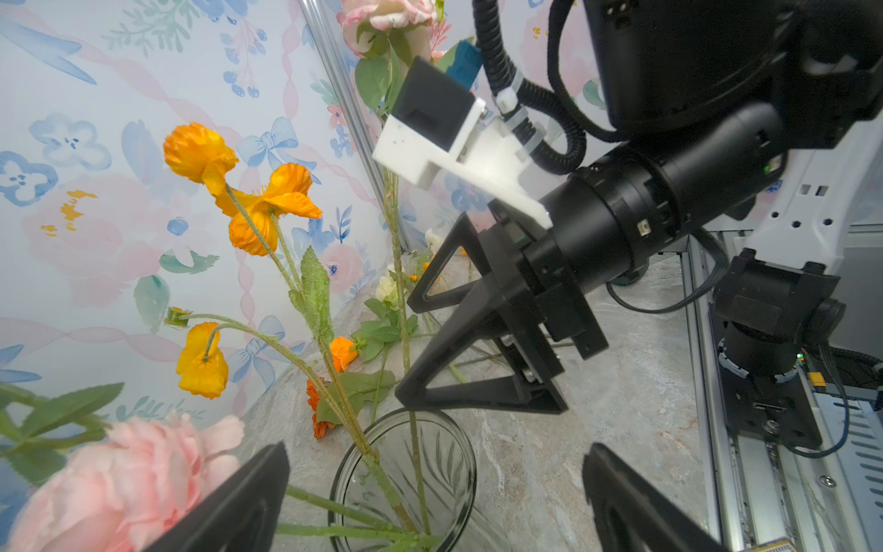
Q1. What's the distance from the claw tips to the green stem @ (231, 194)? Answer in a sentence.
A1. The distance separating the green stem @ (231, 194) from the fingertips is 20.7 cm.

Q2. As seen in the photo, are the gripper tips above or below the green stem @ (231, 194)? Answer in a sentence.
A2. The gripper tips appear below the green stem @ (231, 194) in the photo.

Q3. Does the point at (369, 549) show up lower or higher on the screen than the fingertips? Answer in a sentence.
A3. The point at (369, 549) is lower in the image.

